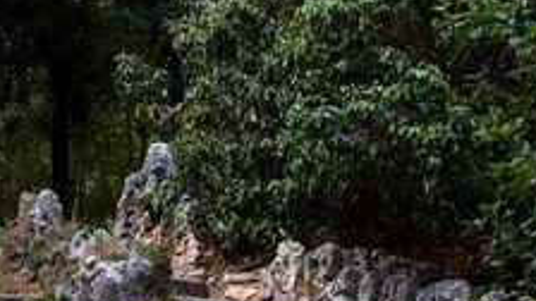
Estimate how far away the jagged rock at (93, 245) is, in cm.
786.7
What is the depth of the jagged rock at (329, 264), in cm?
713.7
